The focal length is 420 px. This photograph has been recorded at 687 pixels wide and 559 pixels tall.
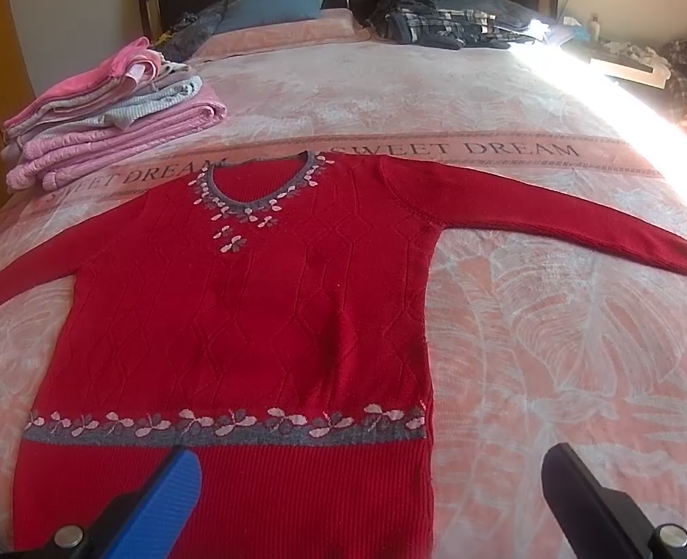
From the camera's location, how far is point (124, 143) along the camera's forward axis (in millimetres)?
732

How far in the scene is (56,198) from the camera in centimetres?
67.9

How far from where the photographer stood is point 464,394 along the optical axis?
309mm

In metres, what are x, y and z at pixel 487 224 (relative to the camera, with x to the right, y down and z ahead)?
(0.165, -0.067, 0.460)

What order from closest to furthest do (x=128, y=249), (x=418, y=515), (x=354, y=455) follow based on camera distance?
(x=418, y=515) → (x=354, y=455) → (x=128, y=249)

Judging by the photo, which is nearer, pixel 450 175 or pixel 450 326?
pixel 450 326

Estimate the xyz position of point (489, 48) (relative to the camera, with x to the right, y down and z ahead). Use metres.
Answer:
(0.484, -0.823, 1.233)

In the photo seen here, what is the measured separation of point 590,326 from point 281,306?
297 mm

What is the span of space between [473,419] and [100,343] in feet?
1.208

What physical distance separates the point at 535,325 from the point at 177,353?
1.088 ft

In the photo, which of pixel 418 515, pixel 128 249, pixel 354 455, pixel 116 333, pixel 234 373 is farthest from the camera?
pixel 128 249

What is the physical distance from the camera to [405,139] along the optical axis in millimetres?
663

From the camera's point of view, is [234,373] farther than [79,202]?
No

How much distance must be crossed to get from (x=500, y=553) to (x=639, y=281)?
335mm

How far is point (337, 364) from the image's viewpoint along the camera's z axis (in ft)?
1.113

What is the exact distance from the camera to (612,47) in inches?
56.36

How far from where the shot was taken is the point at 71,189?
69.1cm

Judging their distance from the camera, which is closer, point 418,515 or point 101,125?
point 418,515

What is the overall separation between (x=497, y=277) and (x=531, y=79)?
83.9cm

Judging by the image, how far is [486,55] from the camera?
3.767 ft

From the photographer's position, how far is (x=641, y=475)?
225 mm

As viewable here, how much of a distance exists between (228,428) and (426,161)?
1.459ft

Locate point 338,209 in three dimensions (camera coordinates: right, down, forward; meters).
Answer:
(-0.007, -0.085, 0.505)
